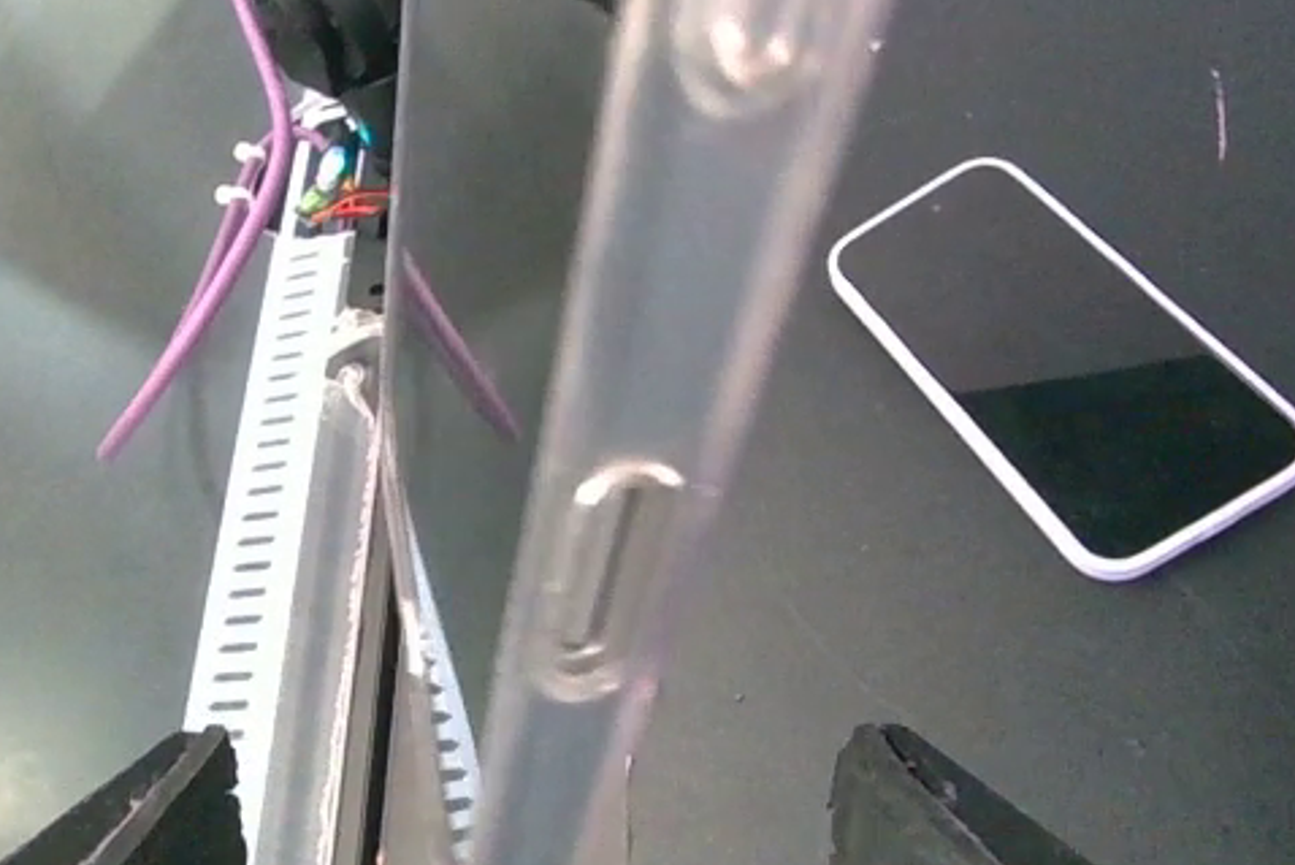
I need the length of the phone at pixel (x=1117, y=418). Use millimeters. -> Estimated 156 millimeters.
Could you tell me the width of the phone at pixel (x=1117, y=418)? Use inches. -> Maybe 3.1 inches.
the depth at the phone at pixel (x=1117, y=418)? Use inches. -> Looks like 12.8 inches.
